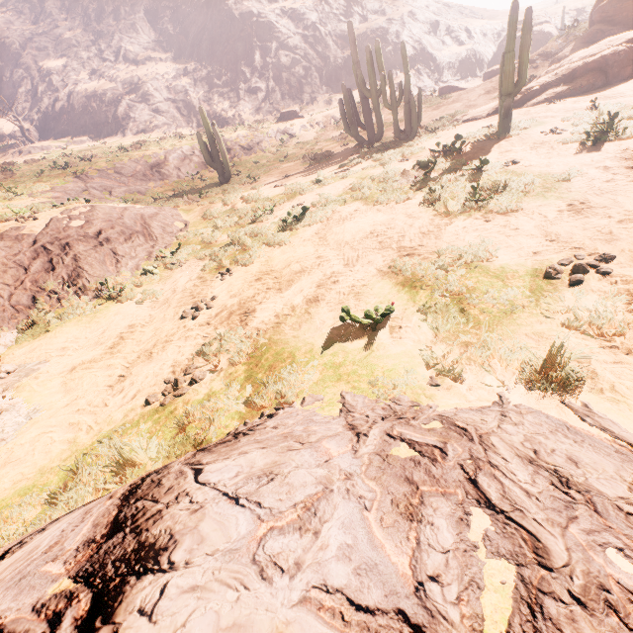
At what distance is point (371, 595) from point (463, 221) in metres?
6.77

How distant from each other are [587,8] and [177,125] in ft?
186

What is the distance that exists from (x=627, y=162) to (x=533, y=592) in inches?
357

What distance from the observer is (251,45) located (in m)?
45.0

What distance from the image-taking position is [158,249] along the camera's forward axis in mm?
10547

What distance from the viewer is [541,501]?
1335 millimetres

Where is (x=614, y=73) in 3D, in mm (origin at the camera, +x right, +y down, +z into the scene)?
(12219, -9949, 12969)

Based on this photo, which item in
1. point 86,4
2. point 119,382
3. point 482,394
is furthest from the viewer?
point 86,4

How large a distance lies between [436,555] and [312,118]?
35.8 metres

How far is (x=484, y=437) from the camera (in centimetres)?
181

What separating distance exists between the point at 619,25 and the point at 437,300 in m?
22.8

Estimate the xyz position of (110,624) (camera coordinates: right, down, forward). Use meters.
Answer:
(-0.48, 0.71, 0.73)

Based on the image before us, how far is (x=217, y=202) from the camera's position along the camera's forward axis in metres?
14.3

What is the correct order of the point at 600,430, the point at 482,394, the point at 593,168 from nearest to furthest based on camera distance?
the point at 600,430
the point at 482,394
the point at 593,168

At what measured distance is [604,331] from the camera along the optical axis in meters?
3.23

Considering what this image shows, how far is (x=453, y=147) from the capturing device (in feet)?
34.7

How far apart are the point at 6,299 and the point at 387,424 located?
32.0ft

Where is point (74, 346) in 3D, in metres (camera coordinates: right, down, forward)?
(-4.95, 0.62, 6.48)

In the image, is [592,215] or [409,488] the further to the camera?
[592,215]

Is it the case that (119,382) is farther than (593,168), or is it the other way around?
(593,168)

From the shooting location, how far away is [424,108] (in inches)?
968

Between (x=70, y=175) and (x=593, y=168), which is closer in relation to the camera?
(x=593, y=168)

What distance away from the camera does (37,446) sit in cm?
398
